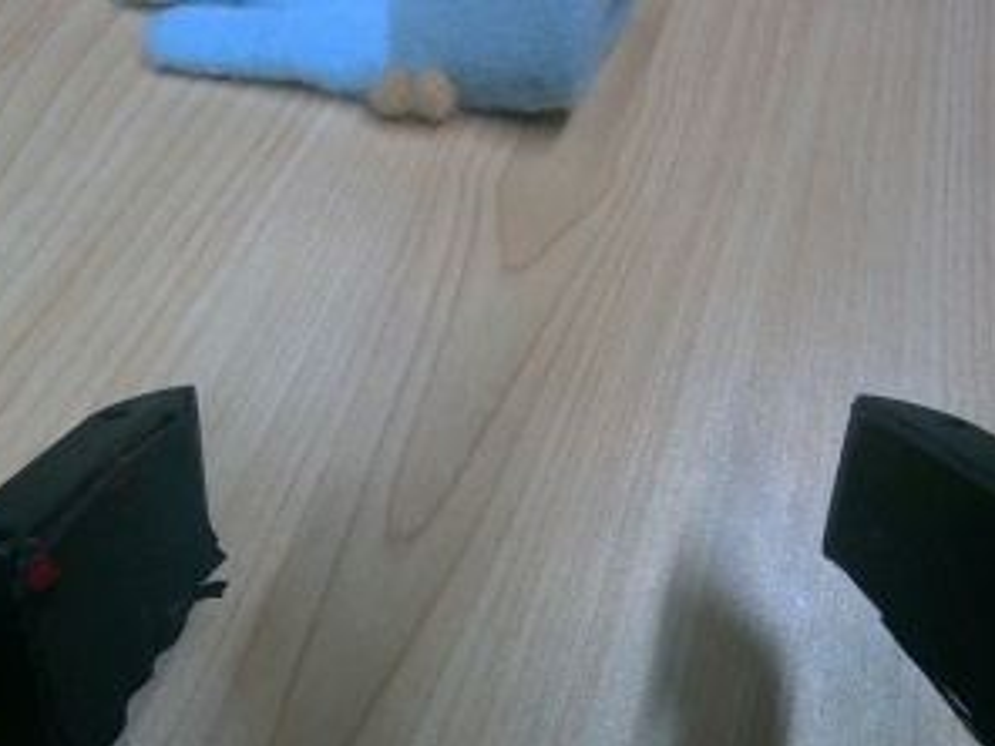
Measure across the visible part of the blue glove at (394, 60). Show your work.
True size ≈ 10.3 cm
Edges: (149, 60), (600, 60)
Apparent size = 600 - 149 = 451 px
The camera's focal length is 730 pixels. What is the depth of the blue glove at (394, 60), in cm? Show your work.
Depth = focal length · true size / apparent size = 730 · 10.3 / 451 = 16.7 cm
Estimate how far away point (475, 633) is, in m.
0.108
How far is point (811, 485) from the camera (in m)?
0.120
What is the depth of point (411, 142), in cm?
16.0
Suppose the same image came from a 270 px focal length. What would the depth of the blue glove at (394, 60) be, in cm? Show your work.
Depth = focal length · true size / apparent size = 270 · 10.3 / 451 = 6.2 cm
